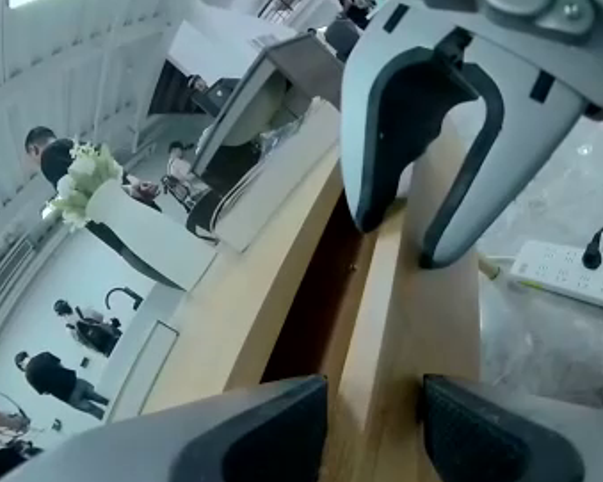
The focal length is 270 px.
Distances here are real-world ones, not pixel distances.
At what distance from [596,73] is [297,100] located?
3.796 ft

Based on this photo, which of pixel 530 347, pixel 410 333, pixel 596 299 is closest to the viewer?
pixel 410 333

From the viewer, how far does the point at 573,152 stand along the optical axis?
462mm

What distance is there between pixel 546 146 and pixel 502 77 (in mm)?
30

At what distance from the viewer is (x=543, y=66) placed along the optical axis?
2.25 inches

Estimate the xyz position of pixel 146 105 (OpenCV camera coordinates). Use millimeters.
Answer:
(-2513, -2084, 3924)

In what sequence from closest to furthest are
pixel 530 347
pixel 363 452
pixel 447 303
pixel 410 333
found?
pixel 363 452
pixel 410 333
pixel 447 303
pixel 530 347

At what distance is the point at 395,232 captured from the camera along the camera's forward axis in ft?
0.432

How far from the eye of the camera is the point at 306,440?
3.41 inches

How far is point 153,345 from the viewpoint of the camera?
28.2 cm

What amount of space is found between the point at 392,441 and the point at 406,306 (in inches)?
2.40

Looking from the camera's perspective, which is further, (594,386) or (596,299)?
(596,299)

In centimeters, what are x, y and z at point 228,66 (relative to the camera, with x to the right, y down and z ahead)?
(-99.8, -215.9, 311.7)

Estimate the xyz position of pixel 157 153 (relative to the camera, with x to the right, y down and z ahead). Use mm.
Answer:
(-2664, -1558, 4748)

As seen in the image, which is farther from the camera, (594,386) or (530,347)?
(530,347)

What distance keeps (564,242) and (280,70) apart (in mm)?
973

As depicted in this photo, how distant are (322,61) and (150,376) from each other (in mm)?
1202

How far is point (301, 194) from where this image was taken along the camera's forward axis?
225mm

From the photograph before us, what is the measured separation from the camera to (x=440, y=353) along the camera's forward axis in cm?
11.9

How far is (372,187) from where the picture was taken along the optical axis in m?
0.124

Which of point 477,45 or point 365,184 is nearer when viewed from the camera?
point 477,45

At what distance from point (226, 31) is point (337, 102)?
305.8 cm

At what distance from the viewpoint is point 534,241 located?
42.0 centimetres
